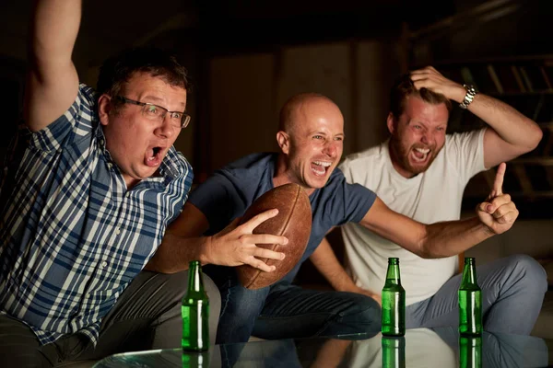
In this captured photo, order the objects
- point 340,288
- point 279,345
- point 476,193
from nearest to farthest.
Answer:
1. point 279,345
2. point 340,288
3. point 476,193

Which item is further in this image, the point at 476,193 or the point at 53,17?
the point at 476,193

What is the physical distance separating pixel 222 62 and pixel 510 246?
3.88 meters

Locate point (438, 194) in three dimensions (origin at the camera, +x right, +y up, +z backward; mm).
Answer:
(656, -43, -2723)

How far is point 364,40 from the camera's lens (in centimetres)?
605

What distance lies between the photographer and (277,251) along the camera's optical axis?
6.04 feet

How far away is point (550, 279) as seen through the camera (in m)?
2.96

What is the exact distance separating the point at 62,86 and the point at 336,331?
1.24 metres

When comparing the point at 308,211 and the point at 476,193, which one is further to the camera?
the point at 476,193

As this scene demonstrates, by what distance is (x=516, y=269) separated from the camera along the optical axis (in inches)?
93.9

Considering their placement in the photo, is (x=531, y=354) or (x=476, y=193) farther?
(x=476, y=193)

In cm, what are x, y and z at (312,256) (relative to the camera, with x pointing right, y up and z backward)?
(15, -29, -268)

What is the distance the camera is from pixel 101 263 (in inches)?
71.2

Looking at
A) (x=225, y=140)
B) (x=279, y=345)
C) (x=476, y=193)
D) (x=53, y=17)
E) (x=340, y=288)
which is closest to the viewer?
(x=53, y=17)

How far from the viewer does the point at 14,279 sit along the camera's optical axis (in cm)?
173

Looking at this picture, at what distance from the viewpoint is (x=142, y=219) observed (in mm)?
1876

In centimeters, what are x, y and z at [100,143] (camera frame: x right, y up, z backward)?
(-48, 11, -183)

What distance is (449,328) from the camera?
194 centimetres

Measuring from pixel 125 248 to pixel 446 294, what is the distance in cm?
129

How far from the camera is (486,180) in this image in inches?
205

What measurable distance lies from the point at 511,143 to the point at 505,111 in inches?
5.5

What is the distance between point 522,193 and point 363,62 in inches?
72.2

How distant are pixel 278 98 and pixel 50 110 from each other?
15.3 feet
